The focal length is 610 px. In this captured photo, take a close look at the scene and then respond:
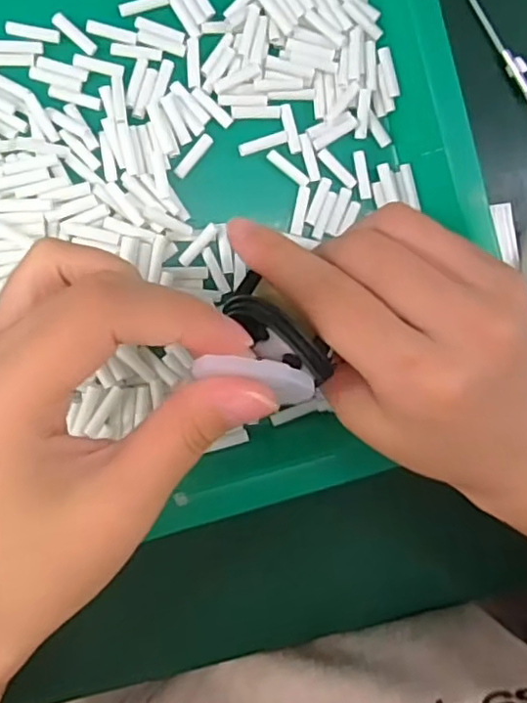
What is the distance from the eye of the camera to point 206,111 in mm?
261

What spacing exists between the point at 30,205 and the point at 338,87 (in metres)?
0.147

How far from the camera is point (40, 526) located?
158 millimetres

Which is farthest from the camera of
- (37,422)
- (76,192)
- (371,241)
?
(76,192)

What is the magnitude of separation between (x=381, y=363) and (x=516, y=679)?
14.5 cm

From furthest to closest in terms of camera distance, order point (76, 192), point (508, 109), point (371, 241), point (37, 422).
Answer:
point (508, 109)
point (76, 192)
point (371, 241)
point (37, 422)

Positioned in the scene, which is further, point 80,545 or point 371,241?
point 371,241

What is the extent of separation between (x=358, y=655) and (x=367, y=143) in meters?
0.223

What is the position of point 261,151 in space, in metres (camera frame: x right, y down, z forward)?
(-0.001, -0.092, 0.268)

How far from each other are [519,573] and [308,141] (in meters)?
0.216

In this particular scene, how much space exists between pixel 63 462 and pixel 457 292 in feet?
0.382

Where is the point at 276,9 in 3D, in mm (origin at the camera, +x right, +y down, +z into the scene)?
(6, -154, 256)

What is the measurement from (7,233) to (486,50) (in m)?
0.241

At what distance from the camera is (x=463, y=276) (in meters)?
0.181

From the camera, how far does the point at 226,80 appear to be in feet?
0.851

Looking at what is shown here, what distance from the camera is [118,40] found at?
0.250 m

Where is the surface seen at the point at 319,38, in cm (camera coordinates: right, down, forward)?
(2.6, -14.2, 26.0)

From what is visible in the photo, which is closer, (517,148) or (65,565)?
(65,565)

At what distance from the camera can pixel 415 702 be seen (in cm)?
25.6

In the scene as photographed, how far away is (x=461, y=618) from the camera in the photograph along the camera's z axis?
0.298 metres

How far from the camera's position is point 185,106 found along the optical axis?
258mm

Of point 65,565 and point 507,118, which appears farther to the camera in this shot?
point 507,118

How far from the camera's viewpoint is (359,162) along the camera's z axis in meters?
0.277
